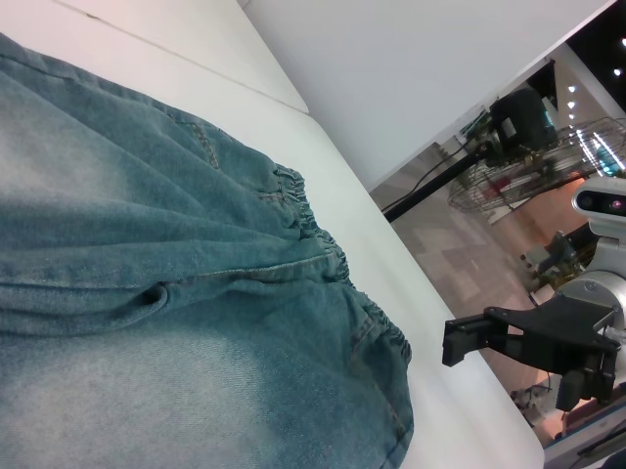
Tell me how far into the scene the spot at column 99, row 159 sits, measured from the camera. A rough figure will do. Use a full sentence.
From the viewpoint of this photo, the spot at column 99, row 159 is 352 mm away.
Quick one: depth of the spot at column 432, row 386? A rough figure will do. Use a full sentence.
From where the picture was taken, the spot at column 432, row 386 is about 598 mm away.
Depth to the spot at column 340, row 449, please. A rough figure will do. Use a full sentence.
Seen from the camera, the spot at column 340, row 449 lies at a depth of 364 mm.
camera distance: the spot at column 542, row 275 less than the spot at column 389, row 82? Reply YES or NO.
NO
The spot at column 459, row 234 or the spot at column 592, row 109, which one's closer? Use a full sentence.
Of the spot at column 459, row 234 and the spot at column 592, row 109, the one nearer the lens is the spot at column 459, row 234.
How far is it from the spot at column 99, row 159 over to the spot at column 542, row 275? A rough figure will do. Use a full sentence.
From the spot at column 99, row 159 to the spot at column 542, row 275 it is 6727 mm.
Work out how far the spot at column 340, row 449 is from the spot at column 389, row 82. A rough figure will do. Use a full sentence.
The spot at column 340, row 449 and the spot at column 389, row 82 sit about 661 mm from each other.
